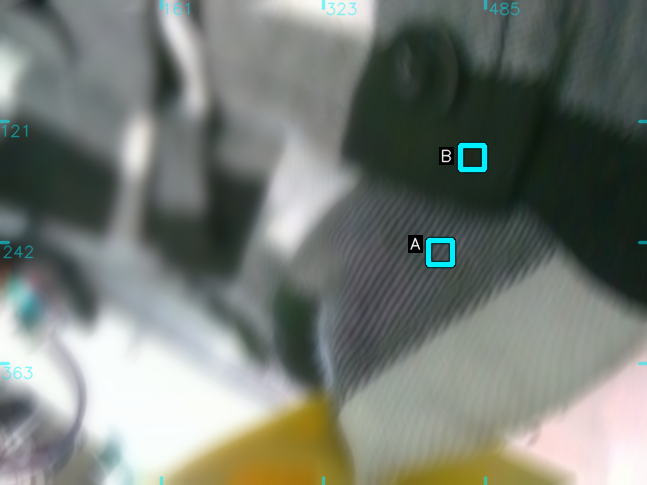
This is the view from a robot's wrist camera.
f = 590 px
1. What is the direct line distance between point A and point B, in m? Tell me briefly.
Close to 0.014 m.
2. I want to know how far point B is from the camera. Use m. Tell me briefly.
It's about 0.082 m away.
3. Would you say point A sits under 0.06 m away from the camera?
no
